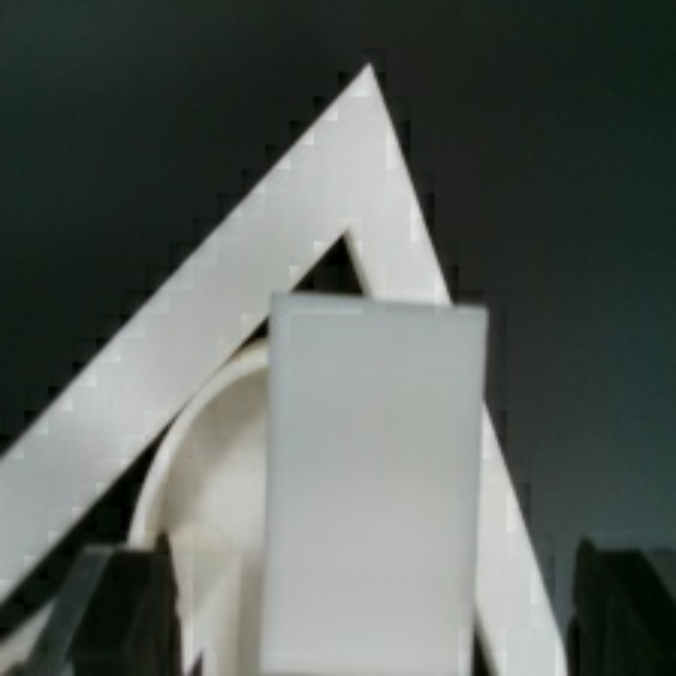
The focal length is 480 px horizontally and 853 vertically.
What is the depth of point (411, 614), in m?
0.079
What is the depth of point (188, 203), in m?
0.170
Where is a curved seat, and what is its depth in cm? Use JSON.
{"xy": [206, 499], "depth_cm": 16.5}
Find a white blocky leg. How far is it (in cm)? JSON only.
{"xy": [375, 484], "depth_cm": 7.8}
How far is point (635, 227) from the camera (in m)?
0.185
